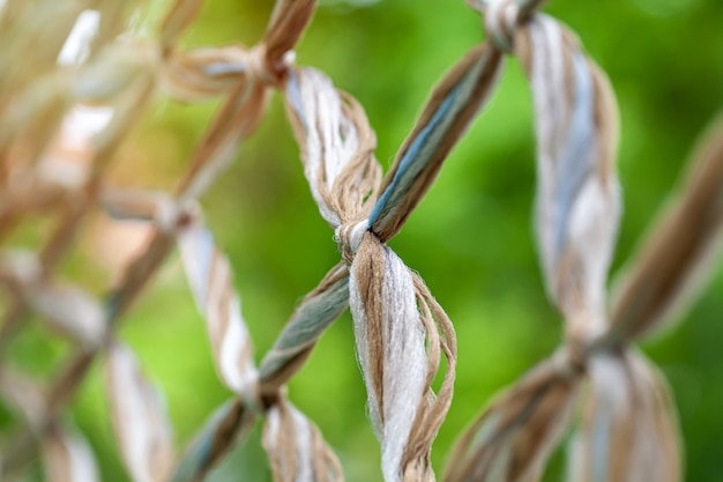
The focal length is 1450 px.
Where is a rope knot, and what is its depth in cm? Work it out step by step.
Pixel: (266, 67)
Edge pixels: (246, 64), (290, 66)
Size in the image = √((290 - 246)² + (66 - 64)²) = 44 px
True size ≈ 1.3 cm
Distance from the camera = focal length × true size / size in the image = 1450 × 1.3 / 44 = 42.8 cm
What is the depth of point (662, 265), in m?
0.297
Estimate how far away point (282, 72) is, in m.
0.428
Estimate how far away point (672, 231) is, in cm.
29.4
